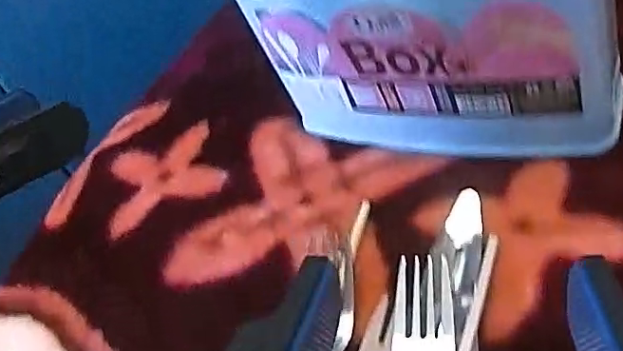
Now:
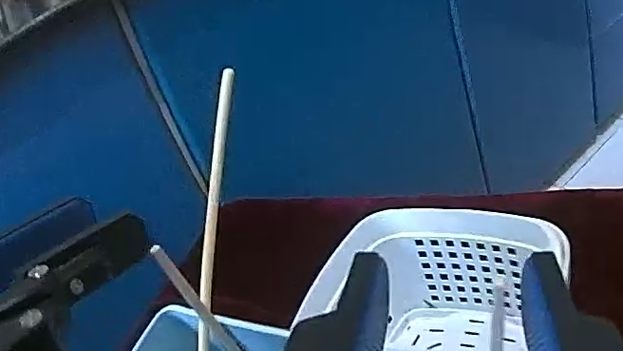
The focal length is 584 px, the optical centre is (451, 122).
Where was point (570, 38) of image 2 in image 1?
out of view
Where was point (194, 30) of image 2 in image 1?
out of view
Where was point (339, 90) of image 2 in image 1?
out of view
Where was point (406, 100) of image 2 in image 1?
out of view
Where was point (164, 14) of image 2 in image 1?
out of view
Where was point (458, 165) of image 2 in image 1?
out of view
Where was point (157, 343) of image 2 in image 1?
out of view
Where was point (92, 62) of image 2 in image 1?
out of view
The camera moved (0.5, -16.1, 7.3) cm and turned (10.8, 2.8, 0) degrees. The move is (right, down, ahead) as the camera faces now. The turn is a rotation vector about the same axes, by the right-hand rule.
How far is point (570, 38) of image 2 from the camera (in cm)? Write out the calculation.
Same point in image 1: out of view, so can't triangulate
Estimated depth ≈ 121.7 cm
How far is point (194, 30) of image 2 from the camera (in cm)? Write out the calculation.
Same point in image 1: out of view, so can't triangulate
Estimated depth ≈ 63.8 cm
